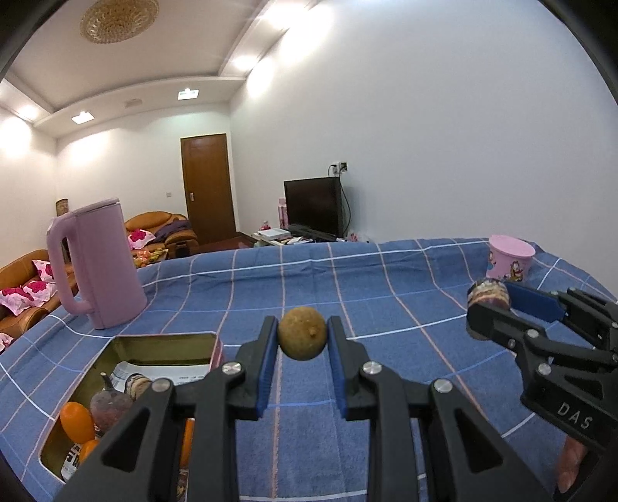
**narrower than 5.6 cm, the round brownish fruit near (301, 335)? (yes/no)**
yes

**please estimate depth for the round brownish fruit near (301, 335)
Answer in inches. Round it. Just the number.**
4

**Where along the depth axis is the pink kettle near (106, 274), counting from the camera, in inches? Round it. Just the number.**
12

